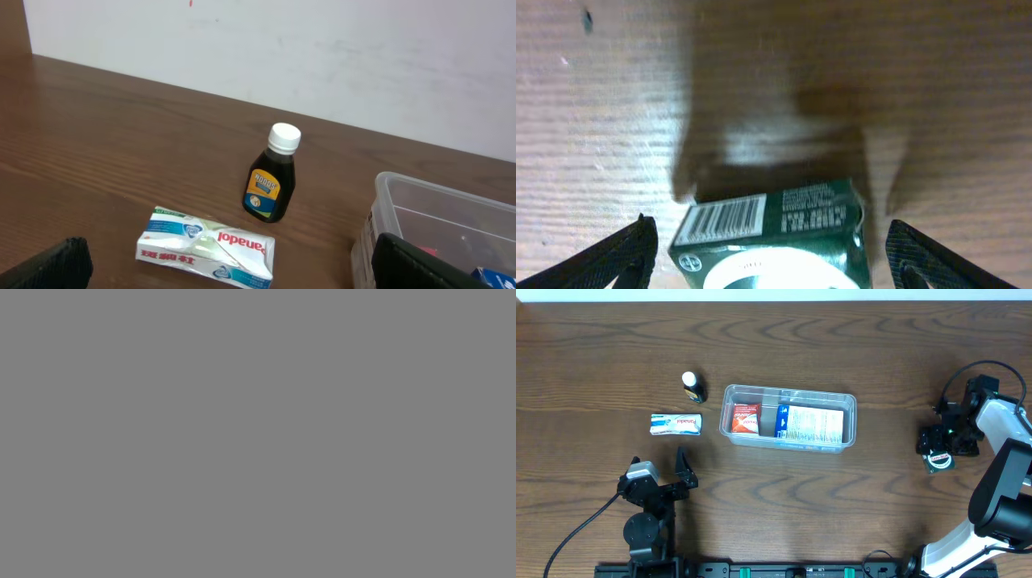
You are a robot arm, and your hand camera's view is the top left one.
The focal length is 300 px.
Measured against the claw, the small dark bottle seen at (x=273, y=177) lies right.
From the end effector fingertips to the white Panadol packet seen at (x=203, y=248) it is 17.3cm.
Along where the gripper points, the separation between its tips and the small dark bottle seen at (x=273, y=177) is 19.2cm.
